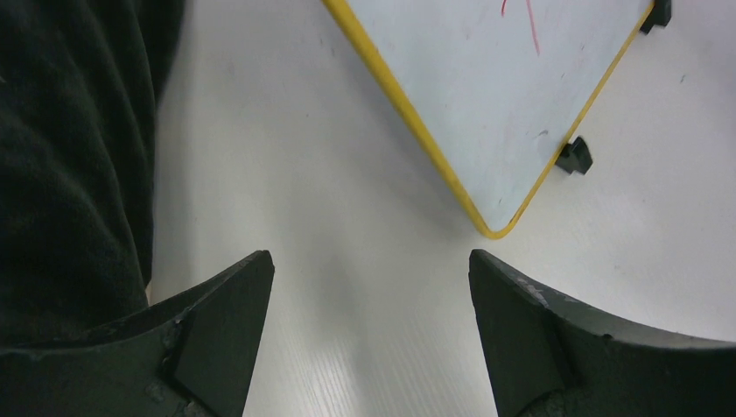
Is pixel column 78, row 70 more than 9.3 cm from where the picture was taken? yes
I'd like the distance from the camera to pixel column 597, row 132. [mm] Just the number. 298
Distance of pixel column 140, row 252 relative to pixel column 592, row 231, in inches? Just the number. 12.6
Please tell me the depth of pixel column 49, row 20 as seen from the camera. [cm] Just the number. 19.9
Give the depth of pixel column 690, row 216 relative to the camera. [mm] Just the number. 279
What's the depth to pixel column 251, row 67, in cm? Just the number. 32.4
